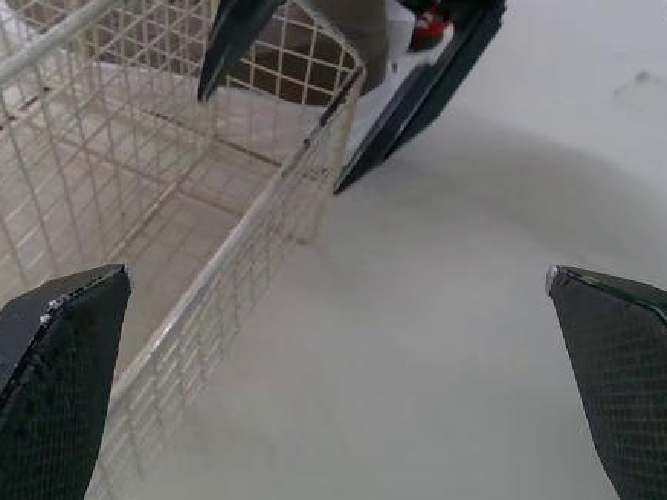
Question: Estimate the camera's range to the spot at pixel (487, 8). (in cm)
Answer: 21.0 cm

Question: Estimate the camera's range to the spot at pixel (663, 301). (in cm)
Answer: 7.9 cm

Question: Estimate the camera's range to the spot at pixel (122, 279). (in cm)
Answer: 9.1 cm

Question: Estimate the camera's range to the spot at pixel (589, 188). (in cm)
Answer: 37.3 cm

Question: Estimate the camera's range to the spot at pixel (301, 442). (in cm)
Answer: 24.6 cm

